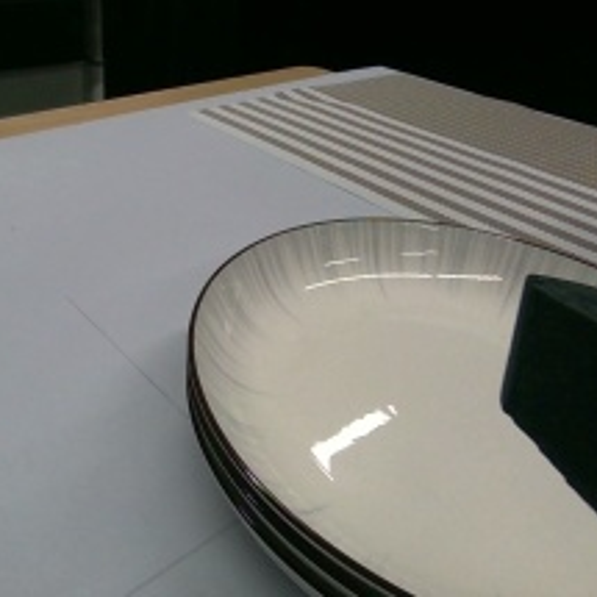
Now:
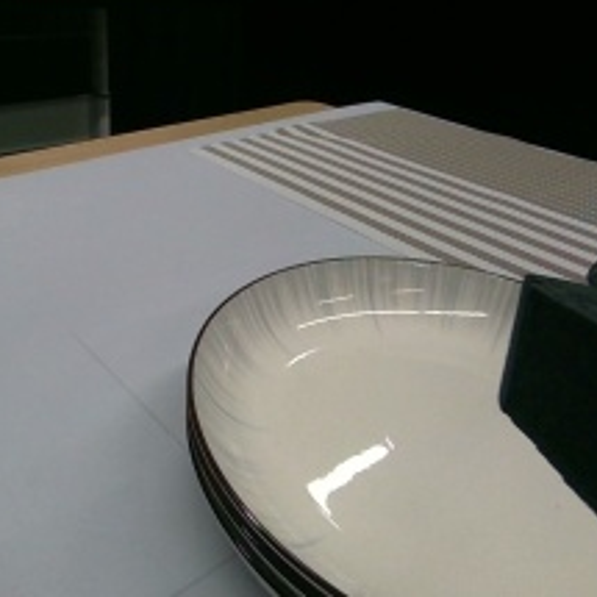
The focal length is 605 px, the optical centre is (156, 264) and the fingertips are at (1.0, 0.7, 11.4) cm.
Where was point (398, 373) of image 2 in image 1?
[404, 337]
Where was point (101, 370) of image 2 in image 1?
[97, 335]
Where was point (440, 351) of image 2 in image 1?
[447, 315]
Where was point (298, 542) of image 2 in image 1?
[304, 508]
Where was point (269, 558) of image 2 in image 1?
[275, 523]
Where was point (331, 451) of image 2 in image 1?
[336, 415]
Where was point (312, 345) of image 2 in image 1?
[316, 308]
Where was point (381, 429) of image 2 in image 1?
[387, 392]
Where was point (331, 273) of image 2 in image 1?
[336, 235]
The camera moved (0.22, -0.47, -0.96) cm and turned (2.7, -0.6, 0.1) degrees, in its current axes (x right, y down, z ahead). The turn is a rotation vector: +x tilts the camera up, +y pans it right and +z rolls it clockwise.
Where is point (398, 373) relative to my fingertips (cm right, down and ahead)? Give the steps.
Match in image 1: (404, 337)
Lens distortion: small
With the camera's turn undone = (404, 337) rotated by (-2.7, 0.6, -0.1) degrees = (413, 366)
Shift in x = 413 - 398 = 15 px
Pixels from centre = 413 - 156 = 257 px
Depth = (focal length × move right - pixels from centre × move ahead) / shift = (605 × 0.22 - 257 × (-0.96)) / 15 = (133.1 - (-246.72)) / 15 = 379.82 / 15 = 25.3 cm
Right of the camera = (x - centre x) × depth / focal length = (398 - 156) × 25.3 / 605 = 10.1 cm
Down from the camera = (y - centre y) × depth / focal length = (373 - 264) × 25.3 / 605 = 4.6 cm
From the fingertips = (right, down, depth) - fingertips = (10.1, 4.6, 25.3) - (1.0, 0.7, 11.4) = (9.1, 3.9, 13.9) cm
Would the fingertips close on that exact spot? no
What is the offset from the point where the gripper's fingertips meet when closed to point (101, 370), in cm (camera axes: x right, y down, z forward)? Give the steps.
Match in image 1: (97, 335)
Lens distortion: small
With the camera's turn undone = (97, 335) rotated by (-2.7, 0.6, -0.1) degrees = (103, 364)
Shift in y = 364 - 370 = -6 px, too small to triangulate
Depth ≈ 27.5 cm
Right of the camera = (x - centre x) × depth / focal length = (101 - 156) × 27.5 / 605 = -2.5 cm
Down from the camera = (y - centre y) × depth / focal length = (370 - 264) × 27.5 / 605 = 4.8 cm
From the fingertips = (right, down, depth) - fingertips = (-2.5, 4.8, 27.5) - (1.0, 0.7, 11.4) = (-3.5, 4.1, 16.1) cm
Would the fingertips close on that exact spot? no
